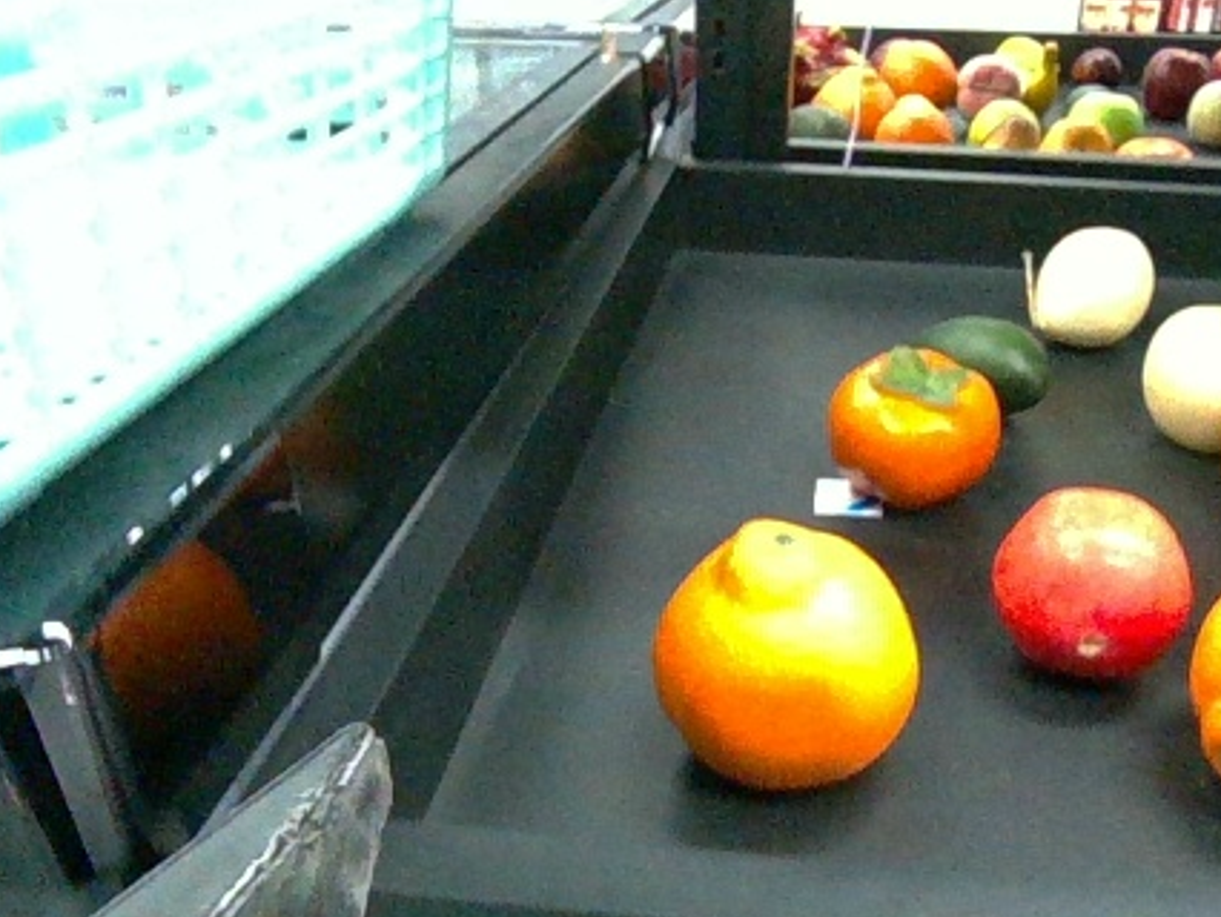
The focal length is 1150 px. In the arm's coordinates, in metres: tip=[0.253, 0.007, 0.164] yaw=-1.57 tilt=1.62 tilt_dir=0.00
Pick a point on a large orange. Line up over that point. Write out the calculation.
Large orange: pixel (789, 651)
Spot straight below the gripper: below the picture
Gap right in the picture ≈ 0.013 m
Gap up in the picture ≈ 0.241 m
Picture right, in the arm's axes = (cos(yaw), sin(yaw)) = (cos(-1.57), sin(-1.57)) = (0.001, -1.000)
Picture up, in the arm's axes = (-sin(yaw), cos(yaw)) = (1.000, 0.001)
Move = gap right * picture right + gap up * picture up = 0.013 * (0.001, -1.000) + 0.241 * (1.000, 0.001) = (0.241, -0.013) m
New position = tip + move = (0.253, 0.007) + (0.241, -0.013) = (0.494, -0.006) m
Length of the move = sqrt(0.241^2 + (-0.013)^2) = 0.241 m
Already lined up (within 0.02 m)? 0.241 >= 0.02, so no
